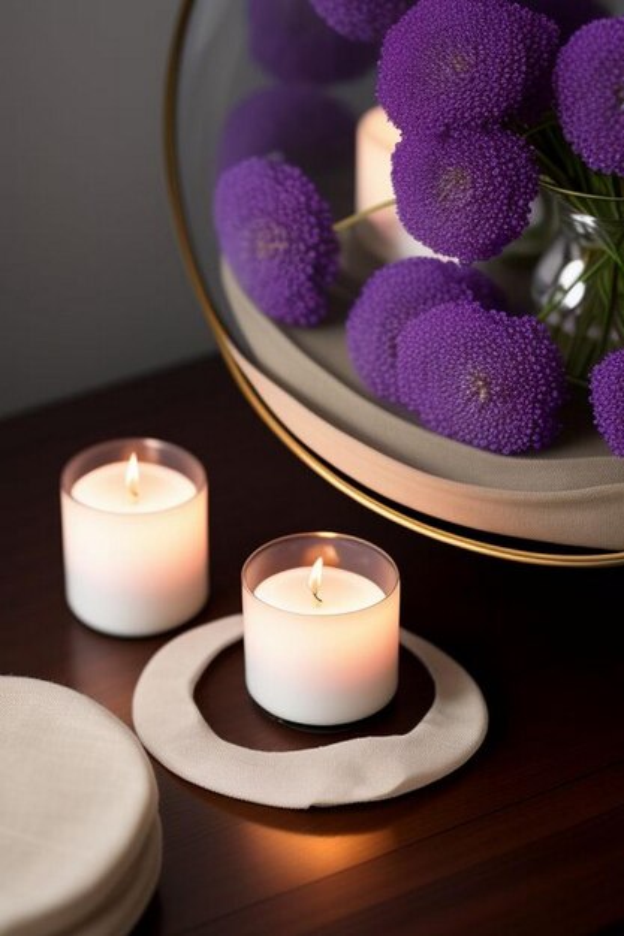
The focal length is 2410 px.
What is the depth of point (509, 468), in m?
0.944
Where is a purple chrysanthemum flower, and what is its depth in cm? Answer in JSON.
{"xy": [482, 377], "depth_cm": 93.2}
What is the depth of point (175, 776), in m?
0.919
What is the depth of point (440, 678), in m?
0.963
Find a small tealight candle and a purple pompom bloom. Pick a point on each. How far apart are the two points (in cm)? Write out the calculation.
Small tealight candle: pixel (135, 536), depth ~ 98.2 cm
Purple pompom bloom: pixel (277, 238), depth ~ 102.3 cm
Offset across the image ~ 13.8 cm
Depth offset = 102.3 - 98.2 = 4.1 cm
Total distance = sqrt(offset across the image**2 + depth offset**2) = sqrt(13.8**2 + 4.1**2) = 14.4 cm
